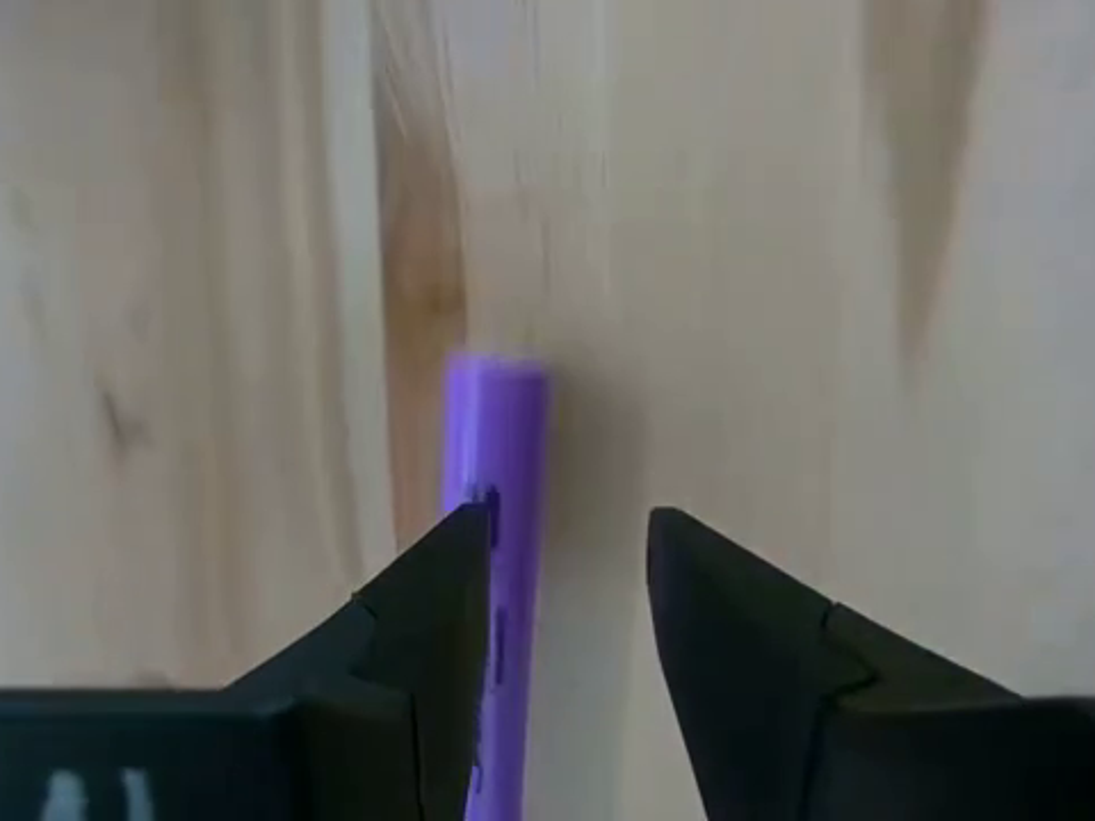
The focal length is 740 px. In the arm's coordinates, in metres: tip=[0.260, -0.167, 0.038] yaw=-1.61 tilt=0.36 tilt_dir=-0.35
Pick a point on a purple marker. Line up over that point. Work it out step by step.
Purple marker: at (496, 386)
Spot straight below the gripper: (550, 518)
Offset right in the picture ≈ -0.012 m
Offset up in the picture ≈ 0.025 m
Picture right, in the arm's axes = (cos(yaw), sin(yaw)) = (cos(-1.61), sin(-1.61)) = (-0.039, -0.999)
Picture up, in the arm's axes = (-sin(yaw), cos(yaw)) = (0.999, -0.039)
Move = offset right × picture right + offset up × picture up = -0.012 × (-0.039, -0.999) + 0.025 × (0.999, -0.039) = (0.025, 0.011) m
Goal = tip + move = (0.260, -0.167) + (0.025, 0.011) = (0.285, -0.156) m
Length of the move = √(0.025² + 0.011²) = 0.027 m
Lined up before the move (within 0.02 m)? 0.027 ≥ 0.02, so no
